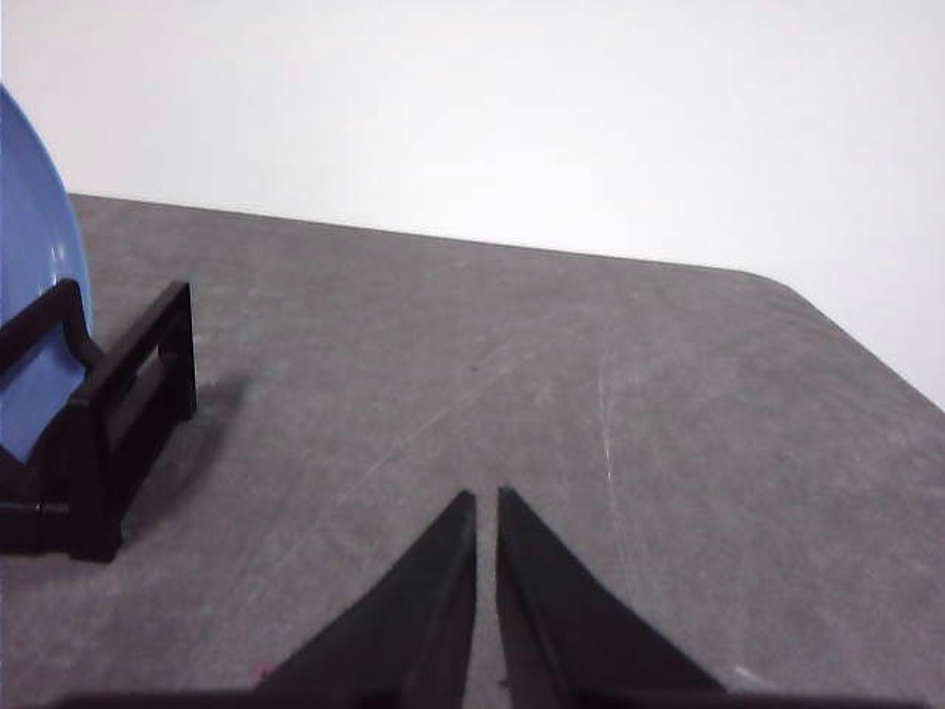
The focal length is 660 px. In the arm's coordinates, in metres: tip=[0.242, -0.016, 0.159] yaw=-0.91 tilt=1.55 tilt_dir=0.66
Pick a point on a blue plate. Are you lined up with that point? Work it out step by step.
Blue plate: pixel (40, 240)
Where the gripper would land if lowered vertically: below the picture
Error right in the picture ≈ -0.231 m
Error up in the picture ≈ 0.243 m
Picture right, in the arm's axes = (cos(yaw), sin(yaw)) = (cos(-0.91), sin(-0.91)) = (0.614, -0.790)
Picture up, in the arm's axes = (-sin(yaw), cos(yaw)) = (0.790, 0.614)
Move = error right × picture right + error up × picture up = -0.231 × (0.614, -0.790) + 0.243 × (0.790, 0.614) = (0.050, 0.332) m
New position = tip + move = (0.242, -0.016) + (0.050, 0.332) = (0.292, 0.316) m
Distance to move = √(0.050² + 0.332²) = 0.336 m
Lined up (within 0.02 m)? 0.336 ≥ 0.02, so no
